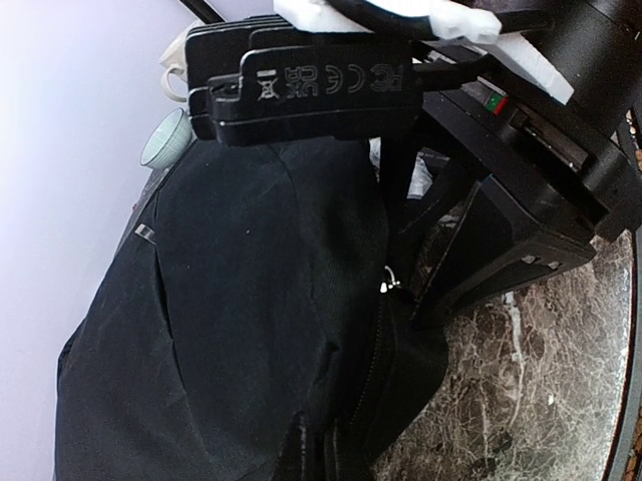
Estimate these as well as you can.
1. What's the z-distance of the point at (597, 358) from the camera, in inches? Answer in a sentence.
The distance between the lens and the point at (597, 358) is 5.1 inches.
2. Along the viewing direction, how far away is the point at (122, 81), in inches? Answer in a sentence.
The point at (122, 81) is at a depth of 23.0 inches.
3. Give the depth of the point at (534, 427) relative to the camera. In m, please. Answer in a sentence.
The distance from the camera to the point at (534, 427) is 0.136 meters.
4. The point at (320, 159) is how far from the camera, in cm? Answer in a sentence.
Measured from the camera, the point at (320, 159) is 15.7 centimeters away.
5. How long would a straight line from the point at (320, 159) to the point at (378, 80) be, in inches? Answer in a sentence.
The distance separating the point at (320, 159) and the point at (378, 80) is roughly 3.7 inches.
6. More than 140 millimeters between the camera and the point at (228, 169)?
yes
